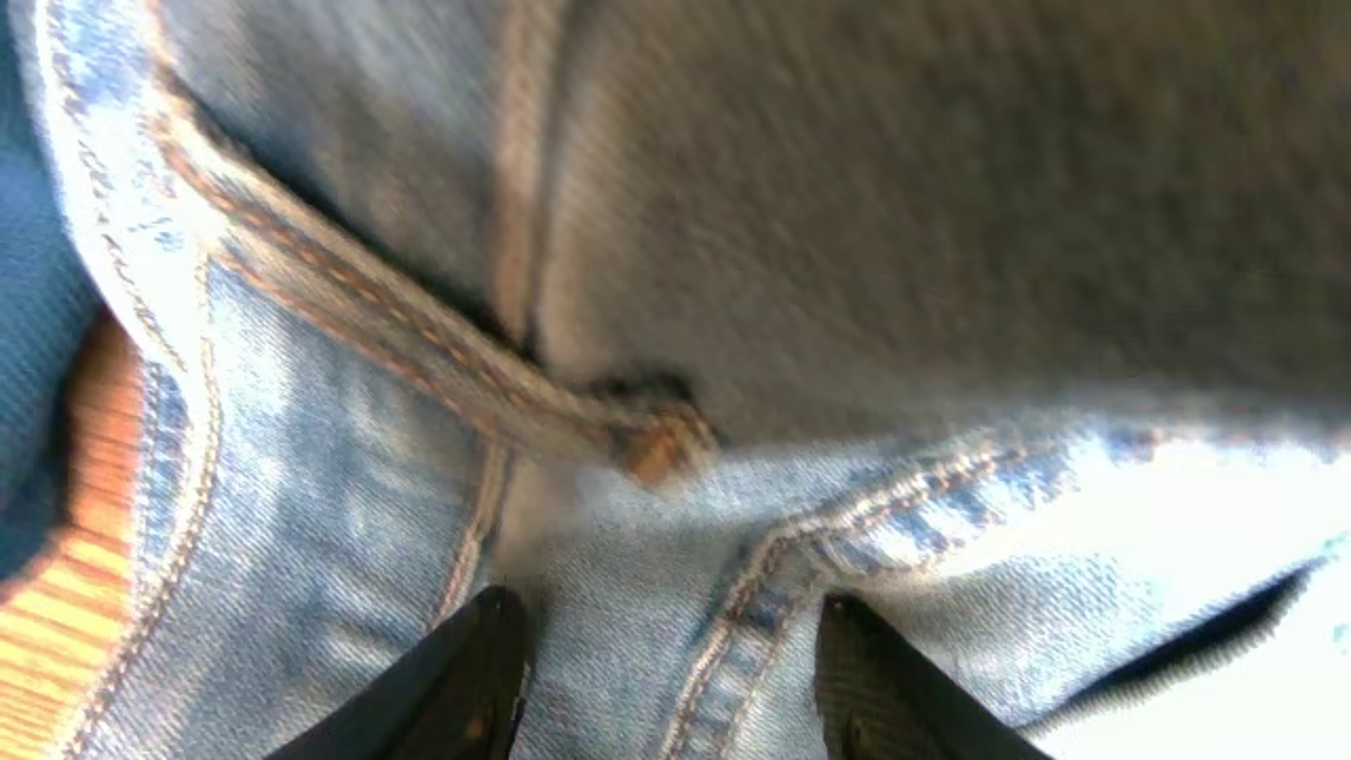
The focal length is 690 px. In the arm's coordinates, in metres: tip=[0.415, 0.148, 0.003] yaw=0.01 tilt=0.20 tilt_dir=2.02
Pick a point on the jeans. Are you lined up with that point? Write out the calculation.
Jeans: pixel (682, 315)
Spot straight below the gripper: (677, 598)
Error right in the picture ≈ 0.000 m
Error up in the picture ≈ 0.042 m
Picture right, in the arm's axes = (cos(yaw), sin(yaw)) = (cos(0.01), sin(0.01)) = (1.000, 0.010)
Picture up, in the arm's axes = (-sin(yaw), cos(yaw)) = (-0.010, 1.000)
Move = error right · picture right + error up · picture up = 0.000 · (1.000, 0.010) + 0.042 · (-0.010, 1.000) = (0.000, 0.042) m
Goal = tip + move = (0.415, 0.148) + (0.000, 0.042) = (0.415, 0.190) m
Distance to move = √(0.000² + 0.042²) = 0.042 m
Lined up (within 0.02 m)? 0.042 ≥ 0.02, so no
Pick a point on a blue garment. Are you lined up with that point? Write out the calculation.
Blue garment: pixel (49, 302)
Spot straight below the gripper: (677, 598)
Error right in the picture ≈ -0.093 m
Error up in the picture ≈ 0.041 m
Picture right, in the arm's axes = (cos(yaw), sin(yaw)) = (cos(0.01), sin(0.01)) = (1.000, 0.010)
Picture up, in the arm's axes = (-sin(yaw), cos(yaw)) = (-0.010, 1.000)
Move = error right · picture right + error up · picture up = -0.093 · (1.000, 0.010) + 0.041 · (-0.010, 1.000) = (-0.093, 0.040) m
Goal = tip + move = (0.415, 0.148) + (-0.093, 0.040) = (0.322, 0.188) m
Distance to move = √((-0.093)² + 0.040²) = 0.101 m
Lined up (within 0.02 m)? 0.101 ≥ 0.02, so no
